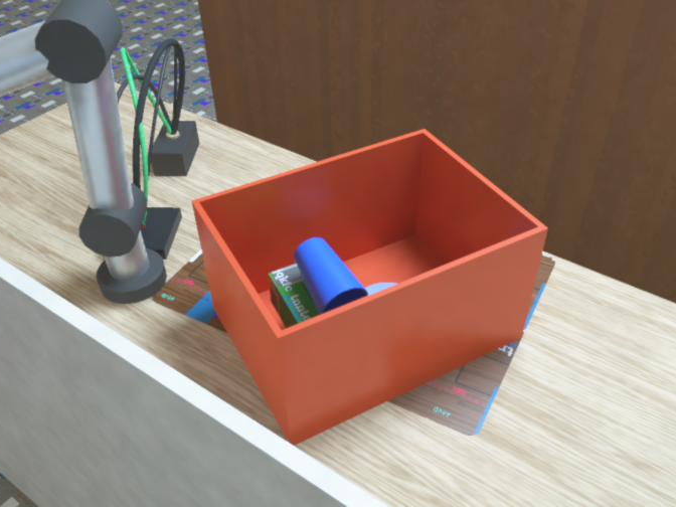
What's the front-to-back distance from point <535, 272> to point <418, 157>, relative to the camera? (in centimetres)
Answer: 17.1 cm
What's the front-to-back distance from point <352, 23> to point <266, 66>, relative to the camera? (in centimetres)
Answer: 25.9 cm
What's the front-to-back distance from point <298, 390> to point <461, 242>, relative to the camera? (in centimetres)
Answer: 25.9 cm
